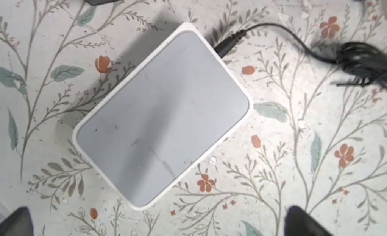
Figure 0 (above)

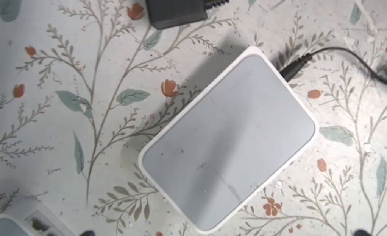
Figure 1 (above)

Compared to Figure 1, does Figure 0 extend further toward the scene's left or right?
right
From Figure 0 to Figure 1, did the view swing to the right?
no
